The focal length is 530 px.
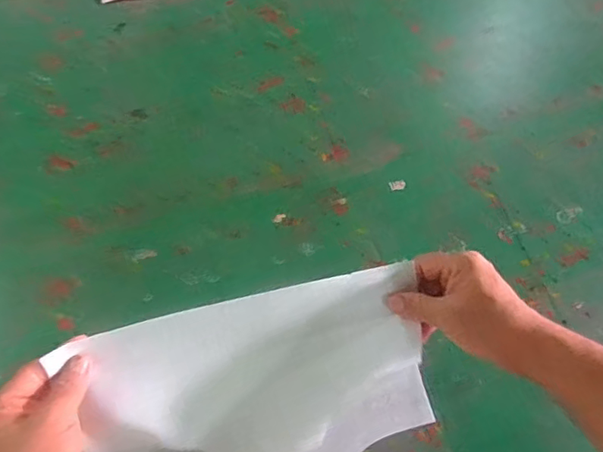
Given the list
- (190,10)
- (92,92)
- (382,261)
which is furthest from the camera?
(190,10)

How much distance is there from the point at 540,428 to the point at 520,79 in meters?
0.464

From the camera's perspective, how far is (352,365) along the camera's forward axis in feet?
1.775

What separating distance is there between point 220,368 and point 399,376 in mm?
187

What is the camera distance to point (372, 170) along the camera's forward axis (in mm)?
676

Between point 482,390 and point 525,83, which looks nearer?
point 482,390

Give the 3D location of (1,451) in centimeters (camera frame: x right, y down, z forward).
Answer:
(-21.9, 16.6, 38.6)

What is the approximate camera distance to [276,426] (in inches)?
19.72

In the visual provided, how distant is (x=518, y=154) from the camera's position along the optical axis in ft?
2.209

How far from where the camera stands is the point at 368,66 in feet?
2.494

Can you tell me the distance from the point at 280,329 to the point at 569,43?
600 millimetres

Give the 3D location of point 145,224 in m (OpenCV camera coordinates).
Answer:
(-0.185, 0.001, 0.648)

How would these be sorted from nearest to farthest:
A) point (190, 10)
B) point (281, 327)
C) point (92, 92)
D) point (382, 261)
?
point (281, 327) < point (382, 261) < point (92, 92) < point (190, 10)

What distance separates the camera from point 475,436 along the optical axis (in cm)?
50.8

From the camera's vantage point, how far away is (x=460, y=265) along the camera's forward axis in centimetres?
46.2

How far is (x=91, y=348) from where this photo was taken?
45.6cm

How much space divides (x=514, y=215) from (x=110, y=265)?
1.580 ft

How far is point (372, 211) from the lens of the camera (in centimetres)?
64.6

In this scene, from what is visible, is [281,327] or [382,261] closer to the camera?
[281,327]

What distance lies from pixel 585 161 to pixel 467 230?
189 mm

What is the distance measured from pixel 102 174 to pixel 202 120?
5.64 inches

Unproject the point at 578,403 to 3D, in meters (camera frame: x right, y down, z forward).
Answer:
(0.217, 0.139, 0.393)

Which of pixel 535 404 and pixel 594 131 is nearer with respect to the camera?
pixel 535 404
